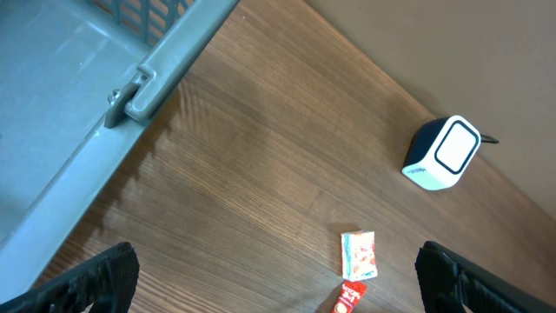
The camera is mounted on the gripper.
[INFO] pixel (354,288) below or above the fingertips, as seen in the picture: below
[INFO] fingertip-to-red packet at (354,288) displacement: 0.120 m to the right / 0.313 m down / 0.241 m forward
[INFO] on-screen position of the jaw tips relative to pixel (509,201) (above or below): below
